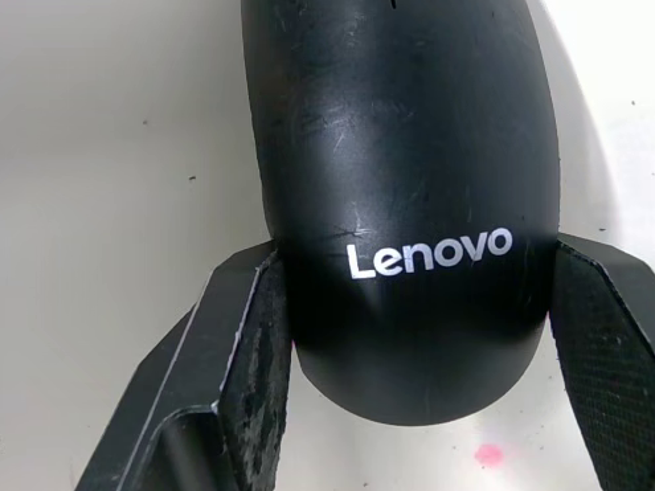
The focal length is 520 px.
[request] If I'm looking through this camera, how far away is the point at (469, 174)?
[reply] Roughly 7.9 cm from the viewpoint.
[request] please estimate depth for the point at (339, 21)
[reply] Approximately 8.4 cm.
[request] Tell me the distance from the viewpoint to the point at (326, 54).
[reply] About 8.4 cm from the camera.
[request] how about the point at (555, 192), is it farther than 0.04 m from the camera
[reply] Yep.
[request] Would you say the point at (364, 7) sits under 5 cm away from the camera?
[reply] Nope.
